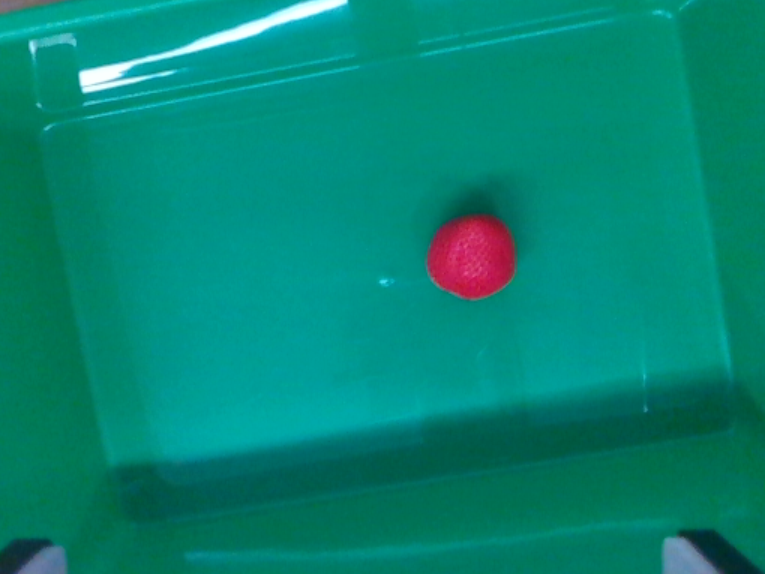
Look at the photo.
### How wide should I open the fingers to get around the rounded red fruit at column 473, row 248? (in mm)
49 mm

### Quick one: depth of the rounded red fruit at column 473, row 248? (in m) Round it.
0.51 m

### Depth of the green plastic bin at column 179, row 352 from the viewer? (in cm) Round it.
57 cm

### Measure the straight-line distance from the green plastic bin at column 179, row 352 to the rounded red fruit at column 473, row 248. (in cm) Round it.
20 cm

